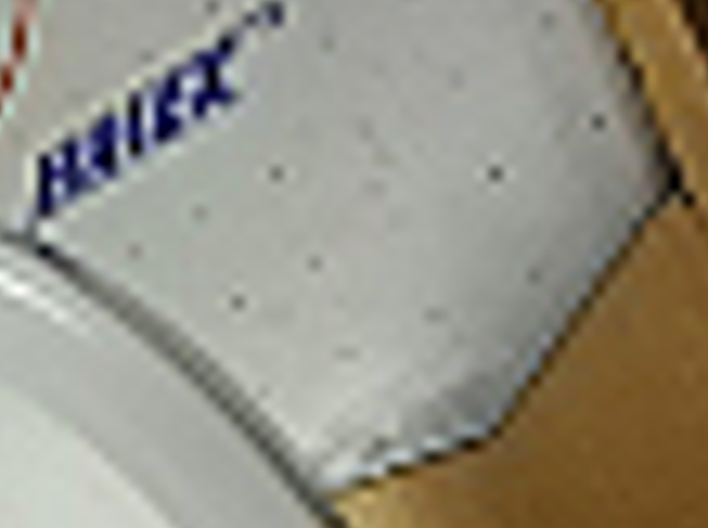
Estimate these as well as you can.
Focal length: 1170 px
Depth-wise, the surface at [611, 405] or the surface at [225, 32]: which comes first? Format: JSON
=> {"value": "surface at [611, 405]"}
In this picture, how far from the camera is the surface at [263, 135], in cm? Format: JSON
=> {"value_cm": 30.8}
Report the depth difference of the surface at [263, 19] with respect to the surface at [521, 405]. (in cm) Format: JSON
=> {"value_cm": 4.5}
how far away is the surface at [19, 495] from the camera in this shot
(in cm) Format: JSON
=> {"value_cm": 14.2}
